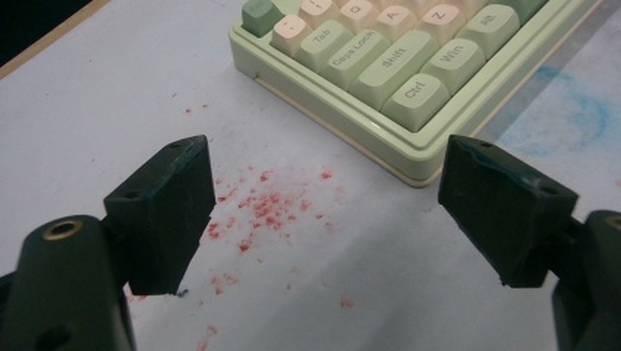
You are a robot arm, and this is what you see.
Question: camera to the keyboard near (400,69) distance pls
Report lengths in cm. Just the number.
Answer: 13.2

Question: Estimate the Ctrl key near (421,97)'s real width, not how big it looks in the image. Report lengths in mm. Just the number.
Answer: 23

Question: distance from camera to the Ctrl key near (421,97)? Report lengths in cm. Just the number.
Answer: 12.3

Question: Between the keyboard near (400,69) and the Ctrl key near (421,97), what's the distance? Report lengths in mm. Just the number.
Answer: 17

